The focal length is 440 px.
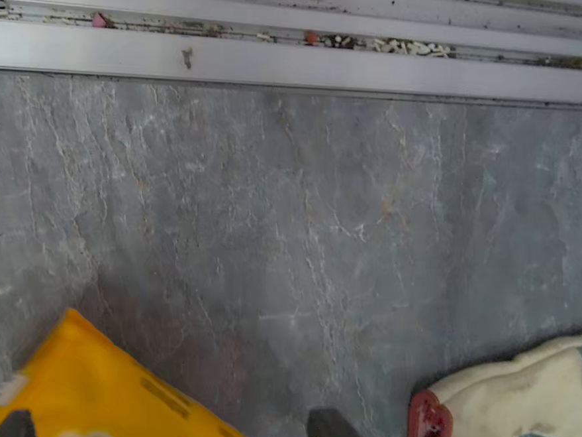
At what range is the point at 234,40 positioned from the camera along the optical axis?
23.3 cm

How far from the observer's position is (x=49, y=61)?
0.614ft

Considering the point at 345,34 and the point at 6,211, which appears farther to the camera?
the point at 345,34

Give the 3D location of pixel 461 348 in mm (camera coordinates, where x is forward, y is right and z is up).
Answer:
(338, 102, -77)

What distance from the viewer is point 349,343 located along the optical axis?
0.292 m

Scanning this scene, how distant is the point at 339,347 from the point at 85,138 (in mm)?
188

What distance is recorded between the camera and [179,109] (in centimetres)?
20.8

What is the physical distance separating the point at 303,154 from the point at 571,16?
229mm

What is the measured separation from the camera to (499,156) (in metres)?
0.318

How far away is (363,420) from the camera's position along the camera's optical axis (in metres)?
0.311

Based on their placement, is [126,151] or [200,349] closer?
[126,151]

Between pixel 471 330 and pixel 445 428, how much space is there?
61 mm

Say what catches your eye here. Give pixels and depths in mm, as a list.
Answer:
- glove (557,429): 373 mm

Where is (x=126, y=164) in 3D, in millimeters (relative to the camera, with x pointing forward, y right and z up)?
(200, -78, 24)

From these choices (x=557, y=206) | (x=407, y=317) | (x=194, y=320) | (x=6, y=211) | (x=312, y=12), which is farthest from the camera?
(x=557, y=206)

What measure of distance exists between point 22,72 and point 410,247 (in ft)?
0.779

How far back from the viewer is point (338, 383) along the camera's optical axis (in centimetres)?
29.5

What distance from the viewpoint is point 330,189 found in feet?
0.857
